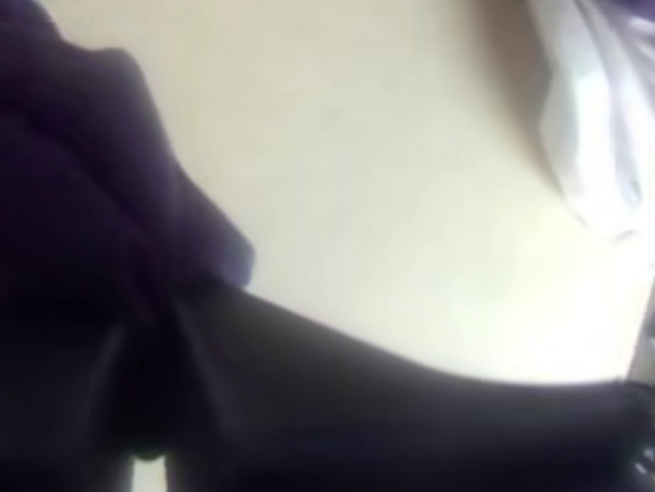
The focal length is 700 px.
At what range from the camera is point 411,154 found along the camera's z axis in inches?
13.45

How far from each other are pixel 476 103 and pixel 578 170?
0.211 ft

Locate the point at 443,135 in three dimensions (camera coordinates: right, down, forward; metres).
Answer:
(0.059, -0.053, 0.347)

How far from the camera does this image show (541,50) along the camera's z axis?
1.202ft

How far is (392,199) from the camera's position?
0.339m

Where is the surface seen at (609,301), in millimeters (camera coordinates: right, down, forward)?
(167, 38, 391)

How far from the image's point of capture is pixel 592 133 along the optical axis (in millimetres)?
327

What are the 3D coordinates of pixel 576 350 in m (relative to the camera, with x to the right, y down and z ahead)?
(0.144, 0.064, 0.384)

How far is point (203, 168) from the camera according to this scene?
12.06 inches

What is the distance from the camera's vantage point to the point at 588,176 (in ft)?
1.097

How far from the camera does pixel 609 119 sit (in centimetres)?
32.6

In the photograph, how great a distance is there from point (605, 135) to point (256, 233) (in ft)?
0.583

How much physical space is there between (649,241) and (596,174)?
5.6 centimetres

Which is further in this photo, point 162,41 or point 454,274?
point 454,274

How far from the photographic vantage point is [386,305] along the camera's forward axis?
34.1 cm

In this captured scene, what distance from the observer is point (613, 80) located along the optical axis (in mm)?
320

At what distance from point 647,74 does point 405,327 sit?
170 millimetres

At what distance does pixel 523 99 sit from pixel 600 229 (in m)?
0.085

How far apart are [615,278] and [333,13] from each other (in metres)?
0.225
